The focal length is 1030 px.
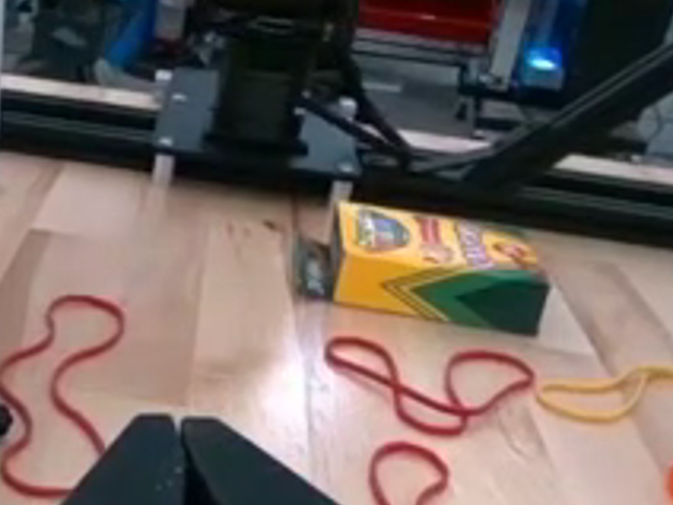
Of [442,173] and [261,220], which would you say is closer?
[261,220]

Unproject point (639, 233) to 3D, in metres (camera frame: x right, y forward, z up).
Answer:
(0.174, 0.674, 0.011)

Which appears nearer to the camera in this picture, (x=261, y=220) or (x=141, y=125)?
(x=261, y=220)

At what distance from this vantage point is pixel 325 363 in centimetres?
44.8

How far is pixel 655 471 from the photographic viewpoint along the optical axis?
16.66 inches

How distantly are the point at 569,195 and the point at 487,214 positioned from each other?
5.5 centimetres

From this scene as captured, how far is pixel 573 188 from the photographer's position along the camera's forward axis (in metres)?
0.688

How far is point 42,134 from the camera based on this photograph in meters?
0.624

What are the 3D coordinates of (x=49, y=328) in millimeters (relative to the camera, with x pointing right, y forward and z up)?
(-121, 422, -32)

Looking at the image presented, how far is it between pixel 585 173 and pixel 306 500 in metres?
0.671

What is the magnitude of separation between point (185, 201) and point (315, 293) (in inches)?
4.88

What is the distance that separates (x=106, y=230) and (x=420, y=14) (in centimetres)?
357.4

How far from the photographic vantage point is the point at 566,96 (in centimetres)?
374.4

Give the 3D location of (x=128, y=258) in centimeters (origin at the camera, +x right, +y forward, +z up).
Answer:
(-10.4, 50.4, -0.3)

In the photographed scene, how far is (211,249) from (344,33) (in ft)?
0.553

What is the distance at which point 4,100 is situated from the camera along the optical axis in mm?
651

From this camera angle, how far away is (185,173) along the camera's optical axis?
632mm

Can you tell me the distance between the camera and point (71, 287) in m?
0.465

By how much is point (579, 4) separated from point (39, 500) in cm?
375.1

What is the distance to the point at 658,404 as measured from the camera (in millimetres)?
480
